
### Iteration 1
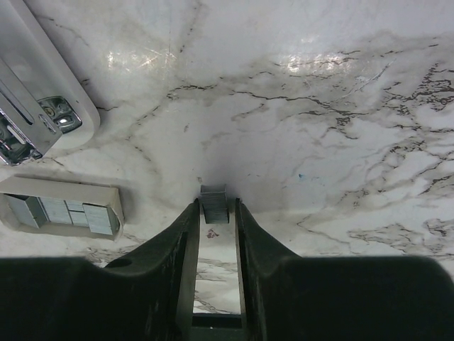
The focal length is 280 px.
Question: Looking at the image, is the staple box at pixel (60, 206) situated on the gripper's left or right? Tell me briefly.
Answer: Hmm, left.

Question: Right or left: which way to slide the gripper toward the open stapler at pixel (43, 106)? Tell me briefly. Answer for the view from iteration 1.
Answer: Hmm, left.

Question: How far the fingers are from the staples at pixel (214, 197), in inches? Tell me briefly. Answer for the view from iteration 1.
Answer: Close to 0.4in.


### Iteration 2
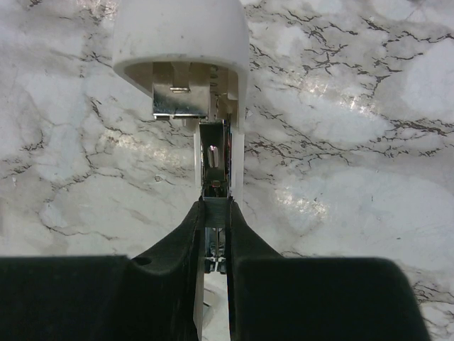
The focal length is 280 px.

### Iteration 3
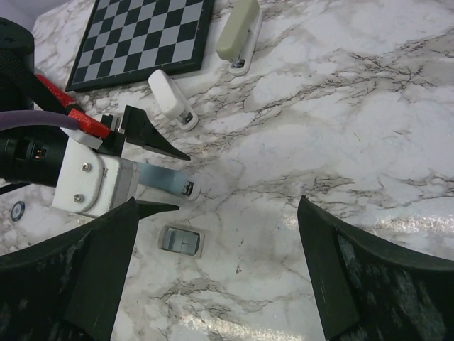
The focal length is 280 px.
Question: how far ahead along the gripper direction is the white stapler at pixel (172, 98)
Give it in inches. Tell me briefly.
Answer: 8.9in ahead.

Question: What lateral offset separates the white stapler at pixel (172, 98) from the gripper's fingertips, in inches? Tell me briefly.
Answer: From here, 2.6in to the left.


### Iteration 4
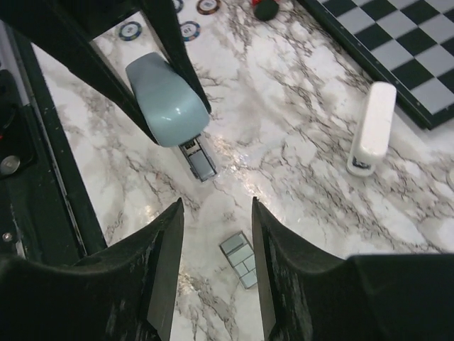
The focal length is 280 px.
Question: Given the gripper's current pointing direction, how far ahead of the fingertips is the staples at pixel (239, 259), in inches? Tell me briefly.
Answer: 1.5in more.

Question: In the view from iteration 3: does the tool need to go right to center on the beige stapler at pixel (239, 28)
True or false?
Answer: True


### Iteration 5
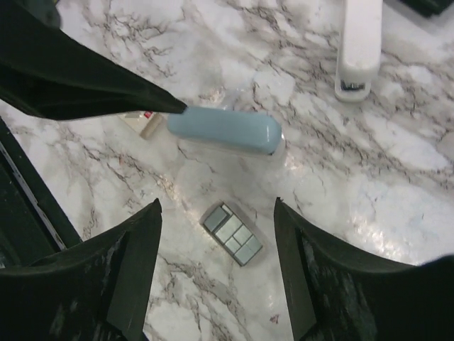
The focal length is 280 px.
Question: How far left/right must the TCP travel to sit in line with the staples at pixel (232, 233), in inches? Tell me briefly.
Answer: Maybe 0.4in to the right.

